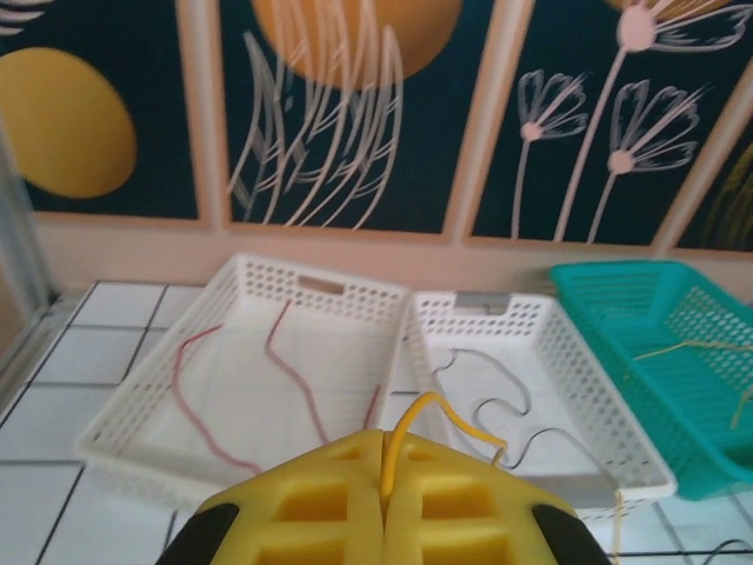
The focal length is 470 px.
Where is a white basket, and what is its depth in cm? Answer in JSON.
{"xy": [341, 328], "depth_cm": 66.1}
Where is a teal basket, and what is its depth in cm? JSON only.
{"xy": [633, 308], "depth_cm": 75.4}
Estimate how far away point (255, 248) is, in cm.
68.2
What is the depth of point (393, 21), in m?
0.523
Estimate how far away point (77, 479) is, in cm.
44.8
